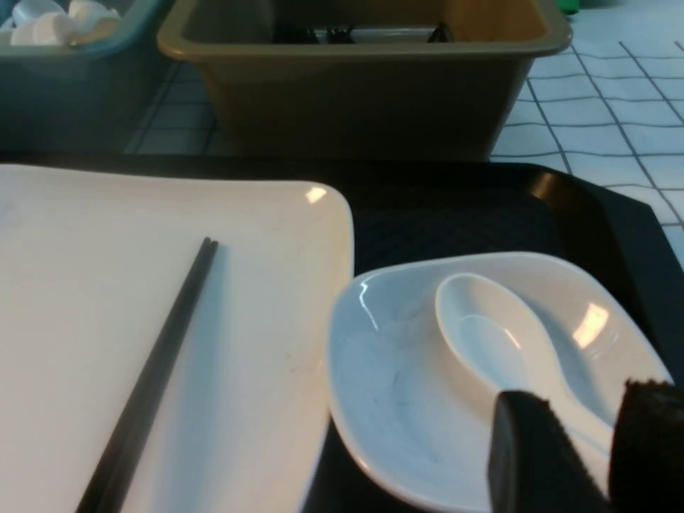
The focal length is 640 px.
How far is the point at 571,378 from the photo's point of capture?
0.266 metres

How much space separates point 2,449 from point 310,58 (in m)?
0.238

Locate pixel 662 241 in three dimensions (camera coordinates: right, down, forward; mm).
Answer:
(159, -7, 322)

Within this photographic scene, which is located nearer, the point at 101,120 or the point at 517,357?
the point at 517,357

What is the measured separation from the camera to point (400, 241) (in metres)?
0.365

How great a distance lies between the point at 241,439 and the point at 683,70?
1.573ft

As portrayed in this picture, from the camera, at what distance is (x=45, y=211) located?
15.47 inches

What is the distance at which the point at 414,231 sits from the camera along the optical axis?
0.373 meters

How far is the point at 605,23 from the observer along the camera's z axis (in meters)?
0.621

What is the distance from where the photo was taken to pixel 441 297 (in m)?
0.280

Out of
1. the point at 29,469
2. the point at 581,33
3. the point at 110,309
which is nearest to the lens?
the point at 29,469

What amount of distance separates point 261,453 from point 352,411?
0.042 metres

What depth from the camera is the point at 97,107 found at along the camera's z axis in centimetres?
40.6

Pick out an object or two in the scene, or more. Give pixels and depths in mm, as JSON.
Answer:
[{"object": "black chopsticks", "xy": [158, 370], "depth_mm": 298}, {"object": "large white plate", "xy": [51, 320], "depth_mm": 323}, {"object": "small white dish", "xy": [385, 385], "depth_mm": 282}, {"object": "white spoon", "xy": [486, 335], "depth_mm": 282}]

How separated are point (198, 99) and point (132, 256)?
19.7cm

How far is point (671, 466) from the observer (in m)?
0.089

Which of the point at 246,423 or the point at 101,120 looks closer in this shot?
the point at 246,423

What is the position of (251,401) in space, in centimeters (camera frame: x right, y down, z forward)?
(-4.0, 6.4, 28.2)
